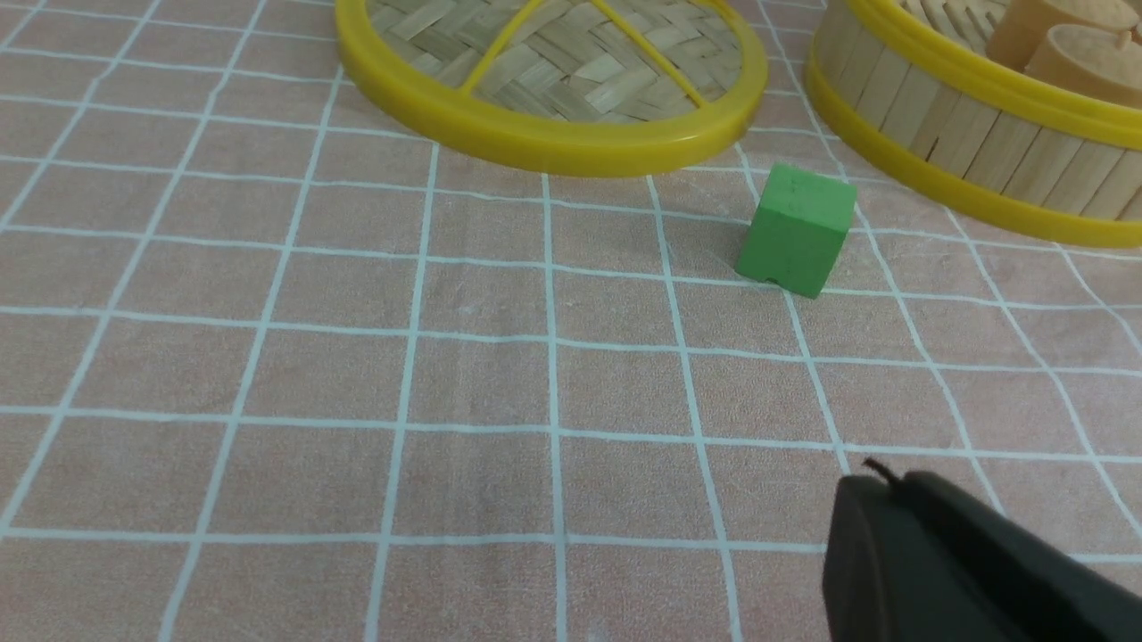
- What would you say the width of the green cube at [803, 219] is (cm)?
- ~3.4 centimetres.
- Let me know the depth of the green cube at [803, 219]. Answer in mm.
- ~309 millimetres.
